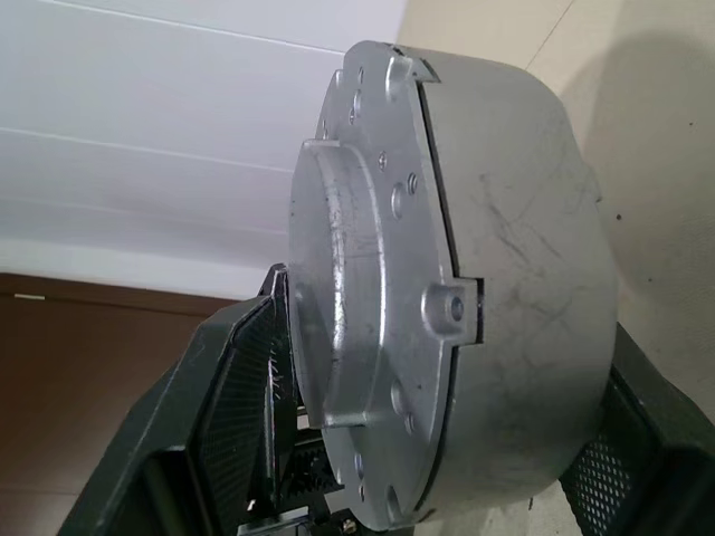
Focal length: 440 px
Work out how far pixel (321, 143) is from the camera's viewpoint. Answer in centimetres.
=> About 9.3 cm.
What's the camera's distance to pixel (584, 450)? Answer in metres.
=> About 0.070 m.
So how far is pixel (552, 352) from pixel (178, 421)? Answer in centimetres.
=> About 5.3 cm.
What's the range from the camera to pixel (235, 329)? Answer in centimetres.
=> About 7.9 cm.
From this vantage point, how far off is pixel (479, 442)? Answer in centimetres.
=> About 6.3 cm.
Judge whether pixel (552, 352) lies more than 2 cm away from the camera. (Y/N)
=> Y.
